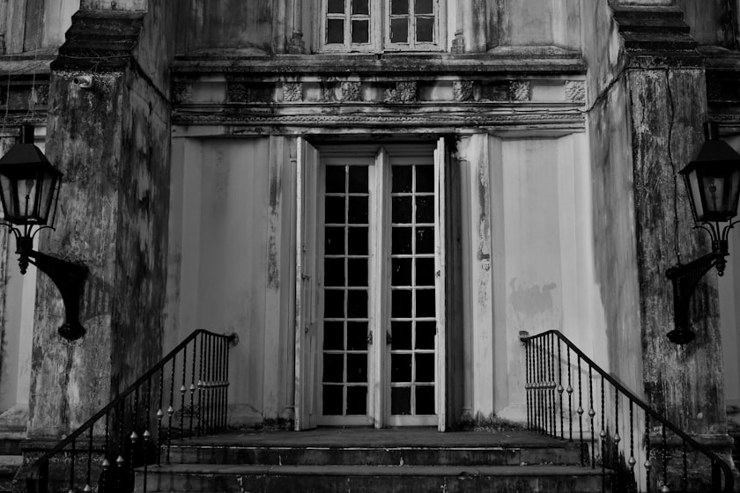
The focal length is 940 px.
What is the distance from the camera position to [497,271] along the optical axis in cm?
957

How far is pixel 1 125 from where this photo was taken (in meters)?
9.76

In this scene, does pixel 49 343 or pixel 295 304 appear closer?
pixel 49 343

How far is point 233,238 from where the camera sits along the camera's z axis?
382 inches

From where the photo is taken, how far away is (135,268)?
8564mm

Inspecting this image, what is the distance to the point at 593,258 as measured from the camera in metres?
9.33

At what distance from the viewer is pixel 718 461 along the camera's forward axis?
22.7 feet

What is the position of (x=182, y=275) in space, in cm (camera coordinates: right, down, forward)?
(-190, 30, 960)

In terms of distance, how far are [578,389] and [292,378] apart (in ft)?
9.22

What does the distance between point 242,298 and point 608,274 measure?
143 inches

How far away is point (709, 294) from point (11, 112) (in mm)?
7057

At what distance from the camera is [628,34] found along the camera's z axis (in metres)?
8.36

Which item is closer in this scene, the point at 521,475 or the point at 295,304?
the point at 521,475

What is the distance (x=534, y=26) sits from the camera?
1000 cm

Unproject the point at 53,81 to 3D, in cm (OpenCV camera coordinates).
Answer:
(-278, -145, 831)

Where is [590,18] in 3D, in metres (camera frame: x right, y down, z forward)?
(2.22, -2.30, 9.46)

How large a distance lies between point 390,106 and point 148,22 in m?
2.54

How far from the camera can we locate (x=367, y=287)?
388 inches

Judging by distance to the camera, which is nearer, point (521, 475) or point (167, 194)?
point (521, 475)

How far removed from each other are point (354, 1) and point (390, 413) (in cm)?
446

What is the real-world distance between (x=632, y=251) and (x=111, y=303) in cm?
446
